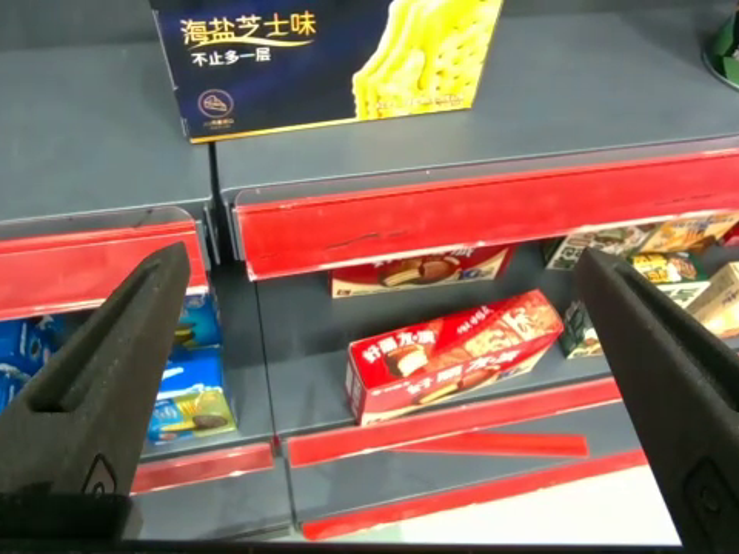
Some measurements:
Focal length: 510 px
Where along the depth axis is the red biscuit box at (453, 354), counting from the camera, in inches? 20
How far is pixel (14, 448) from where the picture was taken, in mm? 65
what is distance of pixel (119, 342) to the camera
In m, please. 0.08
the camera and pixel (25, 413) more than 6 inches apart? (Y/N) N
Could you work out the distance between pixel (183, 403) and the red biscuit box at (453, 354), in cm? 27
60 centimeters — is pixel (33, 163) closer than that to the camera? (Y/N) Y
